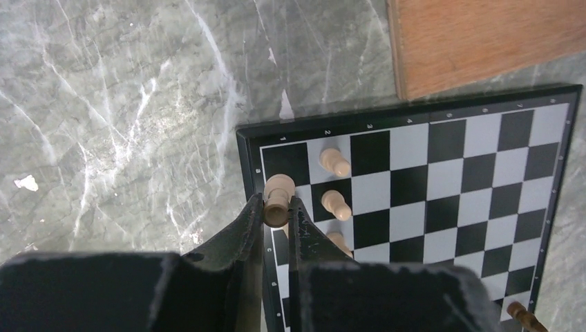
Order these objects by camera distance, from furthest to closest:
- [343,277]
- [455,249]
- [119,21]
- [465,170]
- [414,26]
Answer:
[455,249] → [465,170] → [414,26] → [119,21] → [343,277]

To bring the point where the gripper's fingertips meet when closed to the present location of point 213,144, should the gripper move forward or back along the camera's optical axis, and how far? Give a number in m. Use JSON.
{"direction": "forward", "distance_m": 0.061}

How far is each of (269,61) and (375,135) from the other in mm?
91

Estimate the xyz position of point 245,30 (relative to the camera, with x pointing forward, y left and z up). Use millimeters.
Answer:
(193, 30, 89)

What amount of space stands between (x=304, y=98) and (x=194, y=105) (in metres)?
0.076

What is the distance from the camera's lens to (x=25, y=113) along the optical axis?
18.1 centimetres

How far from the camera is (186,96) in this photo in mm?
197

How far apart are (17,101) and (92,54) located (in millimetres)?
54

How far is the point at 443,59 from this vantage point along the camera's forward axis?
21.2cm

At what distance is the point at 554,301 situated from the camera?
344 millimetres

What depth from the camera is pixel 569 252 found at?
32.4cm

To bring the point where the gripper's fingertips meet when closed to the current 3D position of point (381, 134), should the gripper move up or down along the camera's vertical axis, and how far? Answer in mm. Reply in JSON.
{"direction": "up", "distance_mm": 42}

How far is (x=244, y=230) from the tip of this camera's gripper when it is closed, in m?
0.054

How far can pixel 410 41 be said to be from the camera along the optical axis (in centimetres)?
20.4

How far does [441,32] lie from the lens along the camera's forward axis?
0.207 m

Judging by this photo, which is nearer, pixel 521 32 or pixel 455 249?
pixel 521 32

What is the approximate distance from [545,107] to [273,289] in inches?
10.42

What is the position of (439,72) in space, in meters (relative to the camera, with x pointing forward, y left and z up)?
(0.214, -0.107, 0.069)

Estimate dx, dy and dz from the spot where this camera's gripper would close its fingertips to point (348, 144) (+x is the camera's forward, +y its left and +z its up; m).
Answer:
(0.065, -0.046, 0.034)

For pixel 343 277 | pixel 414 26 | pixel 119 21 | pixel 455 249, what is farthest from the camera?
pixel 455 249

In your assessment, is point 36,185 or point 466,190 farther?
point 466,190

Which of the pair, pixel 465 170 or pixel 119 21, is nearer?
pixel 119 21

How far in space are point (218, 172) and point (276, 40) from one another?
3.93 inches

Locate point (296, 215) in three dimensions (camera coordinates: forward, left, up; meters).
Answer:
(0.112, -0.002, -0.018)

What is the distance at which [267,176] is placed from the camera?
0.209 meters

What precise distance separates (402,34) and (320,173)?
0.110 metres

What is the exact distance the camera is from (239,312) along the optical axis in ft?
0.216
